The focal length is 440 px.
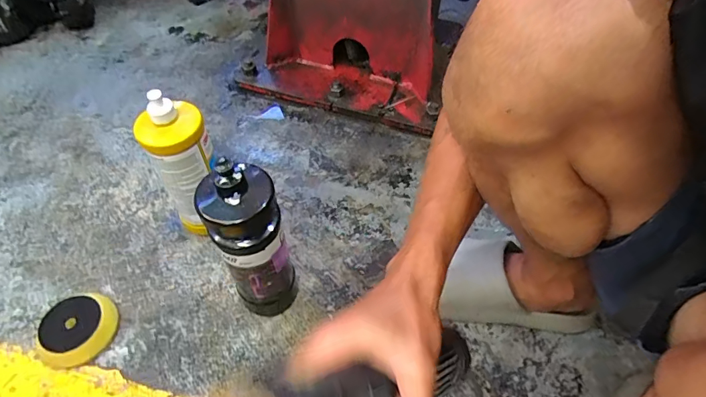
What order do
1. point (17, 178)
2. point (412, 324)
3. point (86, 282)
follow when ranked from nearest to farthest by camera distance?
point (412, 324) < point (86, 282) < point (17, 178)

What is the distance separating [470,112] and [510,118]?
1.02 inches

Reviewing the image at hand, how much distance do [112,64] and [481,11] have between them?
928 mm

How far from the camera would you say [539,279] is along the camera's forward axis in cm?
51.6

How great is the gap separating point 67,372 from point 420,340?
1.651 ft

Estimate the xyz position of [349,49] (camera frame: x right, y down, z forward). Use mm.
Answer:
(-6, -296, 865)

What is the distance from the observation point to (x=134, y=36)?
97.4 cm

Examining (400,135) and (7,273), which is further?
(400,135)

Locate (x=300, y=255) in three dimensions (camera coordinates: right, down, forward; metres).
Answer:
(-0.081, 0.087, 0.667)

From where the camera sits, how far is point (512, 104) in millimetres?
225

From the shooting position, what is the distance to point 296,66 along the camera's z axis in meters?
0.903

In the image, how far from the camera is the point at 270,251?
0.490 meters

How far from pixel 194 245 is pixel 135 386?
0.208m

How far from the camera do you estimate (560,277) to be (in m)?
0.489

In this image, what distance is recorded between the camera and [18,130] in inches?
31.93

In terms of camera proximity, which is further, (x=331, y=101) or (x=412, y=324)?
(x=331, y=101)

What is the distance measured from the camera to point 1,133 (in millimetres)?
806

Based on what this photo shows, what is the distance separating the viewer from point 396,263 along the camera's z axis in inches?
14.08

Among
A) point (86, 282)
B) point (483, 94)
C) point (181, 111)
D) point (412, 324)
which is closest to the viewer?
point (483, 94)

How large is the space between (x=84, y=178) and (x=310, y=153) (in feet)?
1.276

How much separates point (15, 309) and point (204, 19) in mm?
737

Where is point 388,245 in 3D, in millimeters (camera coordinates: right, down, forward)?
(55, 74, 679)
